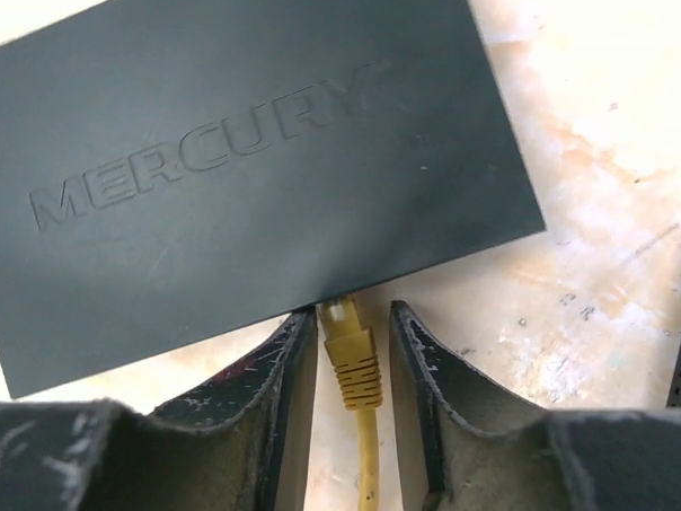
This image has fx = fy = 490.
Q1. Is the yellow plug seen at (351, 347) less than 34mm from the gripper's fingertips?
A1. yes

